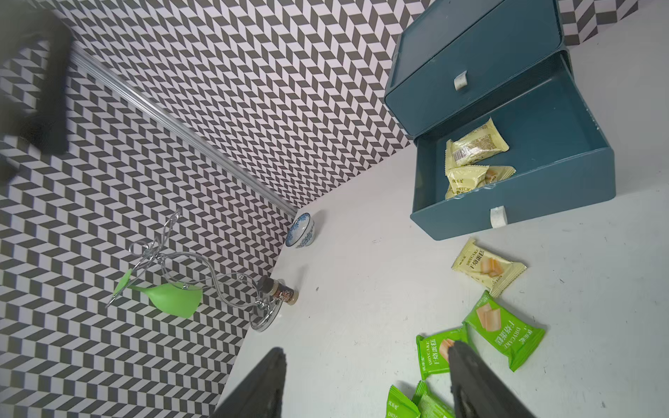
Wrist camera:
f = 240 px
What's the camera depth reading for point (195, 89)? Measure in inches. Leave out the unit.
27.8

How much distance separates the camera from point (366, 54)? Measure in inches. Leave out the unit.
20.8

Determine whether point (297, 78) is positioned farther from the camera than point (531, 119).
yes

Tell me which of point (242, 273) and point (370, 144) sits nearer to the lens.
point (370, 144)

